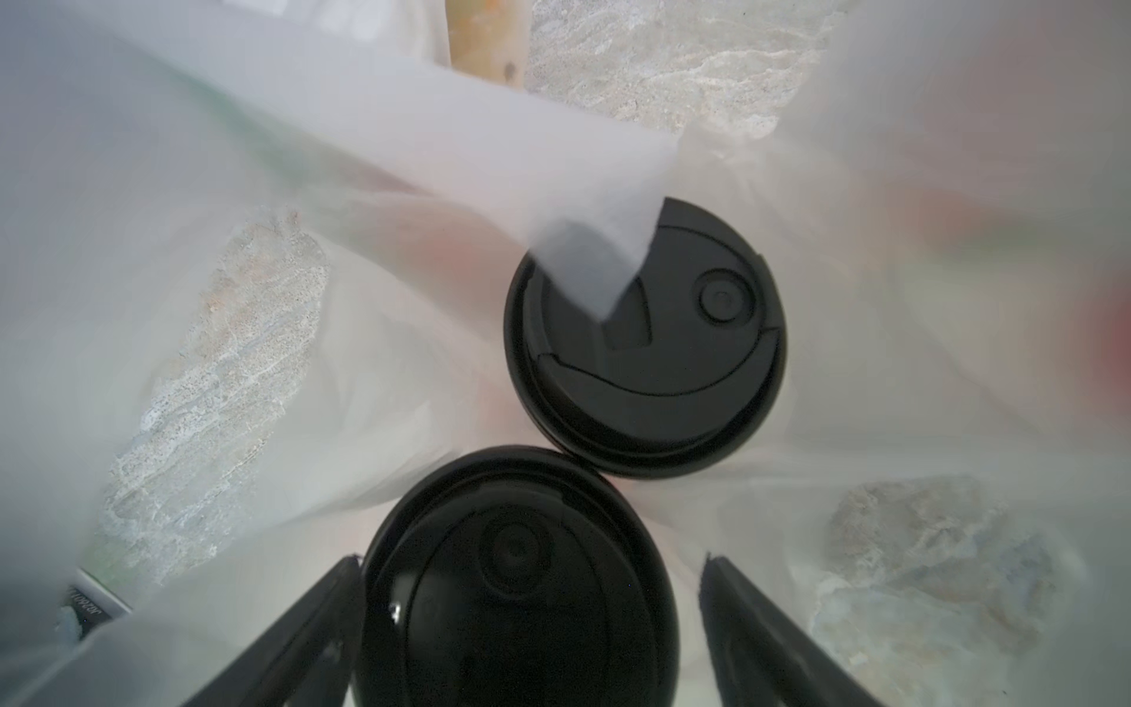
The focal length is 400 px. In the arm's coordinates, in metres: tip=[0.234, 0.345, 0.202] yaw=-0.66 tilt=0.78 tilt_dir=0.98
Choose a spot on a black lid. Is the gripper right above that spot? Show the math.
Black lid: at (650, 389)
Where the gripper would land: (545, 571)
Error right in the picture: about 0.031 m
Error up in the picture: about 0.047 m
Picture right, in the arm's axes = (cos(yaw), sin(yaw)) = (cos(-0.66), sin(-0.66)) = (0.790, -0.613)
Picture up, in the arm's axes = (-sin(yaw), cos(yaw)) = (0.613, 0.790)
Move = error right * picture right + error up * picture up = 0.031 * (0.790, -0.613) + 0.047 * (0.613, 0.790) = (0.053, 0.018) m
Target = tip + move = (0.234, 0.345) + (0.053, 0.018) = (0.287, 0.363) m
Length of the move = sqrt(0.053^2 + 0.018^2) = 0.056 m
Lined up (within 0.02 m)? 0.056 >= 0.02, so no
